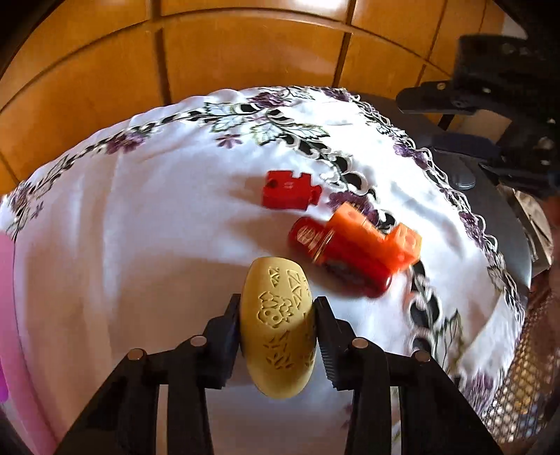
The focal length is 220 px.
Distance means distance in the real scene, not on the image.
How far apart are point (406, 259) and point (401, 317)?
0.045m

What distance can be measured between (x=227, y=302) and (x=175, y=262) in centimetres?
4.5

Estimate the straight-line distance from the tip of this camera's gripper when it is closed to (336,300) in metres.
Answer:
0.038

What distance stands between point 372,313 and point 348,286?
0.084 feet

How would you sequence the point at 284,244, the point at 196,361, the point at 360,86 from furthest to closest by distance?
the point at 360,86
the point at 284,244
the point at 196,361

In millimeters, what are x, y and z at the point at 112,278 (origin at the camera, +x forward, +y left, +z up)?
(117, 116, -24)

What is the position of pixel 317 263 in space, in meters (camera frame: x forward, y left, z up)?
(0.130, -0.024, -0.011)

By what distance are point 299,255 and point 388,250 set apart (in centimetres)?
6.0

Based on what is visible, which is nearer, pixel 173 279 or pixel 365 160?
pixel 173 279

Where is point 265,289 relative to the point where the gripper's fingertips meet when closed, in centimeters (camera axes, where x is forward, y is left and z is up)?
(-3.0, 0.6, 1.4)

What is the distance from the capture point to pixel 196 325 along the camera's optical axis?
11.4cm

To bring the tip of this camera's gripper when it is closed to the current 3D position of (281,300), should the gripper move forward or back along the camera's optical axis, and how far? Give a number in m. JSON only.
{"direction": "back", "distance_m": 0.032}

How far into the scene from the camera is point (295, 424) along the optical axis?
89 mm

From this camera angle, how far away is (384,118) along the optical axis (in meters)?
0.307

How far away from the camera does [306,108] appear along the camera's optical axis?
27.2 centimetres

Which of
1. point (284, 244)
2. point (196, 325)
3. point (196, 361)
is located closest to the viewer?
point (196, 361)

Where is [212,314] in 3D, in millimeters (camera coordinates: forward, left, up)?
(119, 39, -41)

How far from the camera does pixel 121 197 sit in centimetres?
15.3

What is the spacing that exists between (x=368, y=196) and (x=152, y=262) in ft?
0.618

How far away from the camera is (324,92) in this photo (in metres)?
0.322

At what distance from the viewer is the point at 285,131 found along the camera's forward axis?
0.228m

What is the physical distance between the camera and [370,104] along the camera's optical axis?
1.089 feet

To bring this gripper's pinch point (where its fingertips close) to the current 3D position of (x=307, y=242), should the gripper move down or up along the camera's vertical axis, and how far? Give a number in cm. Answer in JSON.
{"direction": "up", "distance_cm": 3.6}

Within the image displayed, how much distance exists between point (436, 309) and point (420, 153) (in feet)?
0.797

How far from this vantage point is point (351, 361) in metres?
0.068

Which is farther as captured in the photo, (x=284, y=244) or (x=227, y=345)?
(x=284, y=244)
